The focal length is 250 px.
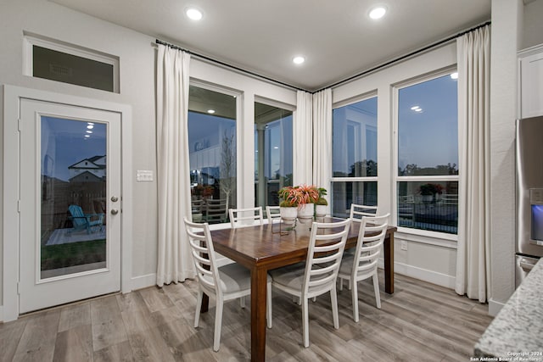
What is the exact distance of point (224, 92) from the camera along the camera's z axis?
3.79m

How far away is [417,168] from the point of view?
11.1 feet

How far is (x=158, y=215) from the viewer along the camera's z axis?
3012 mm

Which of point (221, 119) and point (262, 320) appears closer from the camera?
point (262, 320)

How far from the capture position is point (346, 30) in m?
2.87

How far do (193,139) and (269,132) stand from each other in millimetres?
1454

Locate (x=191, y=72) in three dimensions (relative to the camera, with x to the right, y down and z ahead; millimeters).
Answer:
(-1066, -1444, 3334)

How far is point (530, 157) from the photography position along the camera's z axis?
6.63 feet

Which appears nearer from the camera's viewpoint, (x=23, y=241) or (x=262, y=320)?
(x=262, y=320)

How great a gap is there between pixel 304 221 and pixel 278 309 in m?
0.90

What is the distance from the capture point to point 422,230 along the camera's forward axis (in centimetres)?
332

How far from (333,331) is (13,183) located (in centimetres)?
309

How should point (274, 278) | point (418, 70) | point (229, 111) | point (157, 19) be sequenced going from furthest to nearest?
point (229, 111)
point (418, 70)
point (157, 19)
point (274, 278)

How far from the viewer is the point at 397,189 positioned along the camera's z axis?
358cm

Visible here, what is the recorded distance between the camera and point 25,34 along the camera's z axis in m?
2.38

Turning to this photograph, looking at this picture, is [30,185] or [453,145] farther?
[453,145]

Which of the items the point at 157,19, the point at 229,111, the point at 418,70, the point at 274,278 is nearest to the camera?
the point at 274,278

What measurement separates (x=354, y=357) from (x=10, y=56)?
381 centimetres

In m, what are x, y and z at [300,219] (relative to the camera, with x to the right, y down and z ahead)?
(0.31, 0.41, 2.67)

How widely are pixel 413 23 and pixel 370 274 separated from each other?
2703mm

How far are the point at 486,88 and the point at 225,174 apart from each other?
10.8 feet

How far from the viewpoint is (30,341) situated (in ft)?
6.38

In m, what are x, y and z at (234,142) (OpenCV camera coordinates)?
(-0.57, -0.59, 3.90)
